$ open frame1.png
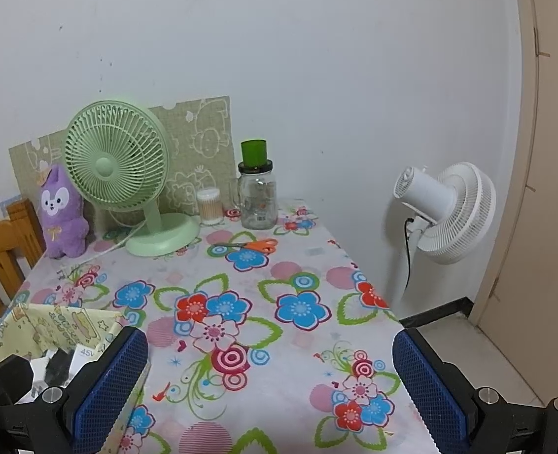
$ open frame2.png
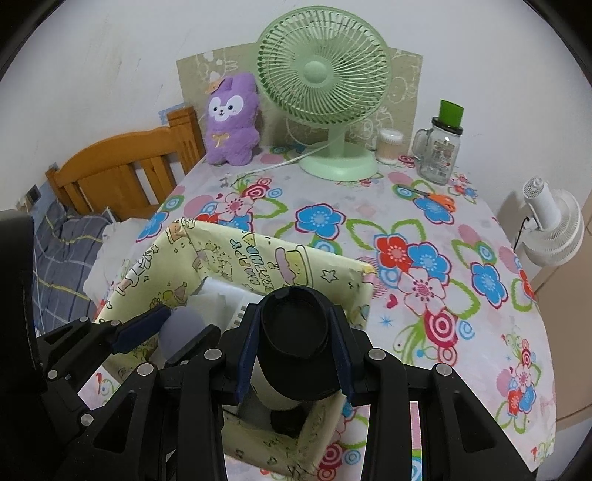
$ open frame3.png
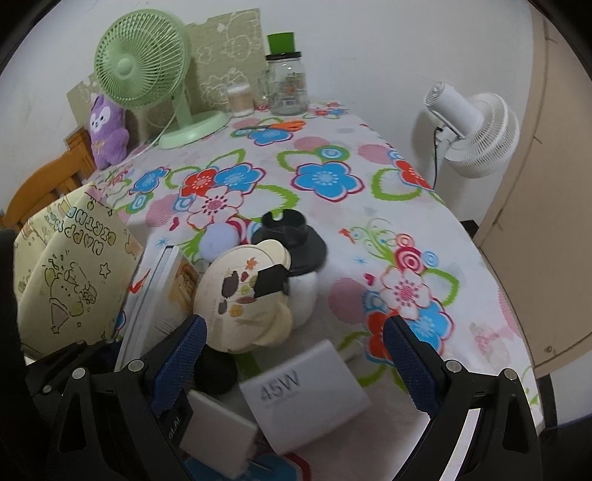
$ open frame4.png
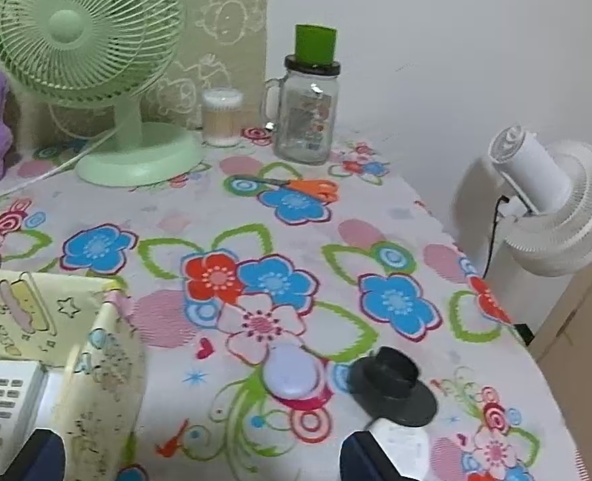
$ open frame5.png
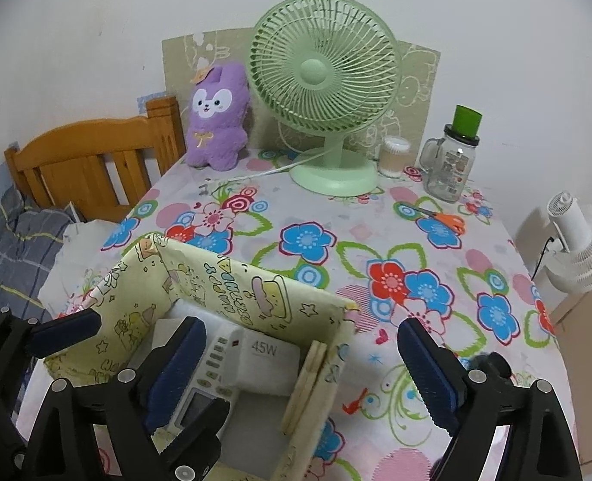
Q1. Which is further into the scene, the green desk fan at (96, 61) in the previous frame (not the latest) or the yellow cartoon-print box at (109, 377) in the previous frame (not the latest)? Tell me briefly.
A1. The more distant is the green desk fan.

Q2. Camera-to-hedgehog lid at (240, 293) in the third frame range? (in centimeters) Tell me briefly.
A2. It's about 13.5 centimeters away.

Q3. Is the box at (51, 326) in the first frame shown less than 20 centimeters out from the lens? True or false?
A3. False

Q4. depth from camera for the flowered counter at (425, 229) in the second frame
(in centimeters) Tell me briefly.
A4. Depth: 32.2 centimeters.

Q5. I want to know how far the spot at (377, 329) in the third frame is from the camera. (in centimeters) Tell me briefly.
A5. About 13.8 centimeters from the camera.

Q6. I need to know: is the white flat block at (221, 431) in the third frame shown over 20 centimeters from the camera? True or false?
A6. False

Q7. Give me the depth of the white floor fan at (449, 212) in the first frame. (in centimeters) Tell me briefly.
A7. It's roughly 69.7 centimeters from the lens.

